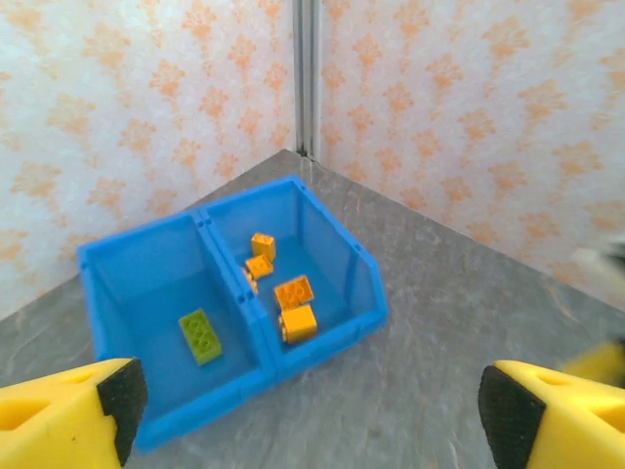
How long is a straight line from the fingertips to the lime green brick?
(A) 96 cm (B) 41 cm (C) 146 cm (D) 63 cm
Answer: (B)
